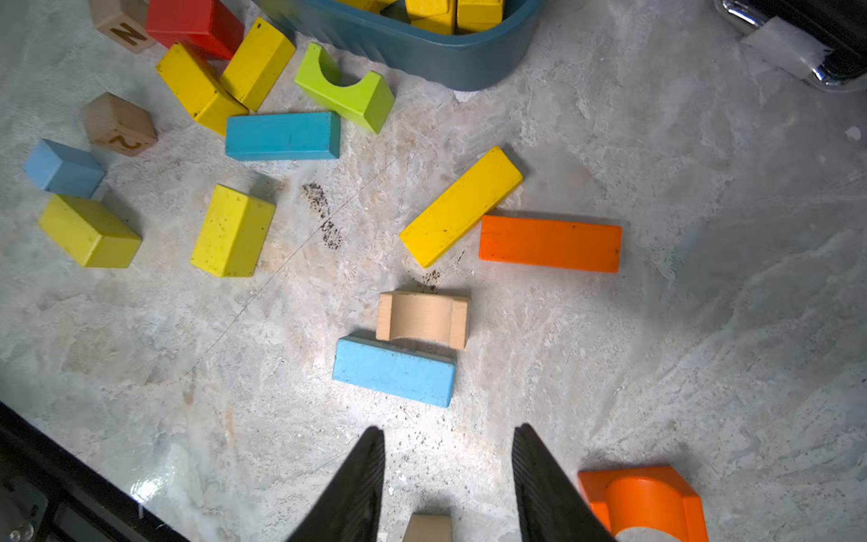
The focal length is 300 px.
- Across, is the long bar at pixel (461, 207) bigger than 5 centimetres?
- no
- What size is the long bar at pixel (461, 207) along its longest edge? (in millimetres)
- Probably 90 millimetres.
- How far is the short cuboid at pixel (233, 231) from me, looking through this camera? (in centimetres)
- Approximately 22.0 centimetres.
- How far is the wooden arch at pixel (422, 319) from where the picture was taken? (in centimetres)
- 21.7 centimetres, roughly.
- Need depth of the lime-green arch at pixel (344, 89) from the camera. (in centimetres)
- I'd estimate 21.2 centimetres.
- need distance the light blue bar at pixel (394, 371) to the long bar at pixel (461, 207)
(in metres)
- roughly 0.117 metres
